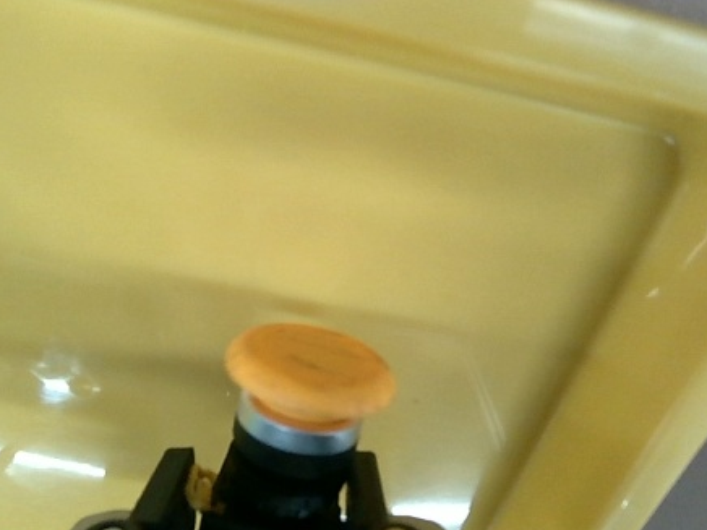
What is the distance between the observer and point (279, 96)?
0.14 metres

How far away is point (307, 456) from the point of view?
0.456 feet

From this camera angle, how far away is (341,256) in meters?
0.17

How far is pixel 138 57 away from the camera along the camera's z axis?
138 mm

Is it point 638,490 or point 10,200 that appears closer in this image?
point 10,200

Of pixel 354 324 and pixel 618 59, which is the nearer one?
pixel 618 59

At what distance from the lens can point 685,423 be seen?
16.7cm

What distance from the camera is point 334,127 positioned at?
0.15m

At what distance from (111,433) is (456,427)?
0.355ft

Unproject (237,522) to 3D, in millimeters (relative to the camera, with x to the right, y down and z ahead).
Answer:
(-26, 58, 141)

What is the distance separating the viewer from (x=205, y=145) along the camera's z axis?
0.488 ft

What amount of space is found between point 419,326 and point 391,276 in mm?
19

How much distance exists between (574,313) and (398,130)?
76 millimetres

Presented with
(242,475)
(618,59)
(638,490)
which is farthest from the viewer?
(638,490)

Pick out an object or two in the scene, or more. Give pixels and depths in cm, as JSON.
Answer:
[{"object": "tray", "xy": [701, 242], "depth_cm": 15.7}, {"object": "orange-yellow cap", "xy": [310, 371], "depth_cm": 14.4}]

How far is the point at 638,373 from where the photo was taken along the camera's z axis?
174 millimetres

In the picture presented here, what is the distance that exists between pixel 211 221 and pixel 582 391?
119 mm

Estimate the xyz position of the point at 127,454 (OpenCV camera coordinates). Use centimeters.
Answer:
(-7.2, 6.0, 19.5)
